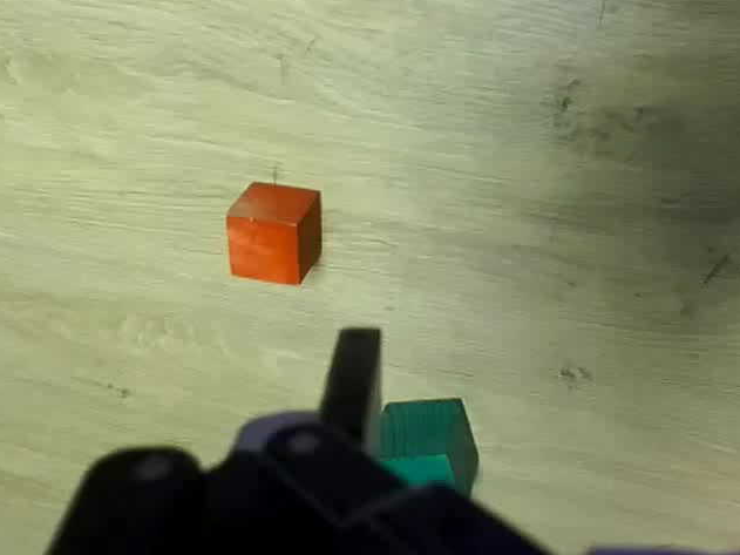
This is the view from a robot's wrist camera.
Along the viewing direction, how far away is the orange block at (278, 210)? 0.450 m
How wide does the orange block at (278, 210) measure? 0.050 m
At what distance from the camera does the green block at (419, 439) appear? 0.512 m
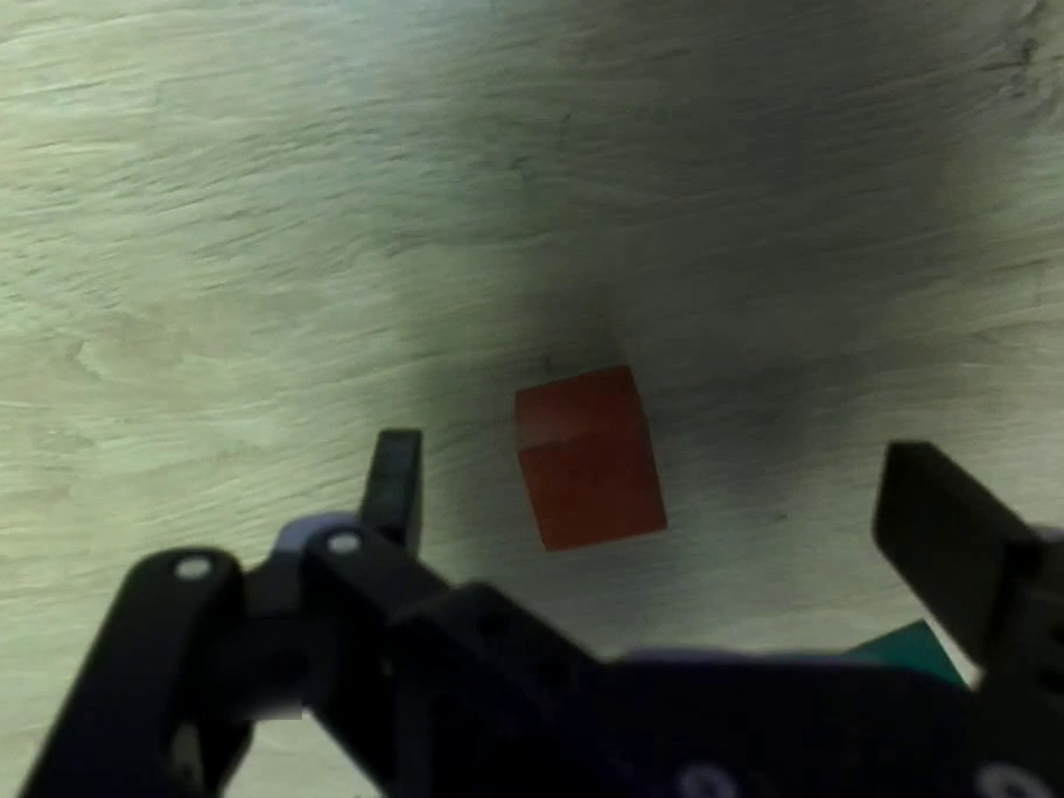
Along the viewing direction, how far away is the orange block? 0.258 m
